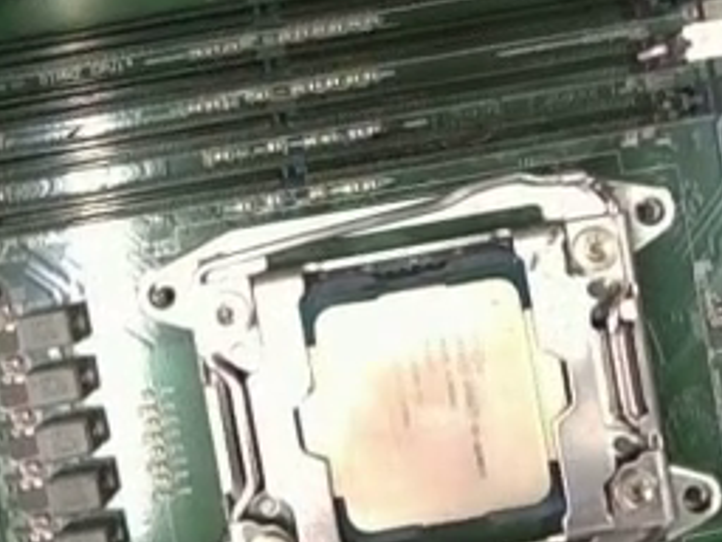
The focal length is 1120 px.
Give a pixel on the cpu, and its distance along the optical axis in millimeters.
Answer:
[430, 416], 211 millimeters

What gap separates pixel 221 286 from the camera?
214 mm

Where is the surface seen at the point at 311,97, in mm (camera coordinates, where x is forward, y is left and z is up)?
(213, 9, 33)

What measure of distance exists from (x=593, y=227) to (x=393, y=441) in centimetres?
5.5

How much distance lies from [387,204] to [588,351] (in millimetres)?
47

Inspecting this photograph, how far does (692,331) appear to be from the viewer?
0.22 meters

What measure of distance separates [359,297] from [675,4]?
0.08 metres

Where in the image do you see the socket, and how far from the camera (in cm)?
(604, 244), 21.0 cm

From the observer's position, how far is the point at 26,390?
0.705ft

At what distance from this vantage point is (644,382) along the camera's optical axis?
211 millimetres

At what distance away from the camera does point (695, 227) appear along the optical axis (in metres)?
0.21

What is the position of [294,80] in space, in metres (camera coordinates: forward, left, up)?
(0.214, 0.012, 0.037)

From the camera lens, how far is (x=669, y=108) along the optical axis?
20.5cm

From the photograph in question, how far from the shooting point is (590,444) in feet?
0.69

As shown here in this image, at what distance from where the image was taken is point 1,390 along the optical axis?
8.71 inches

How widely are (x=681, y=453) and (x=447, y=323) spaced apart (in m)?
0.05
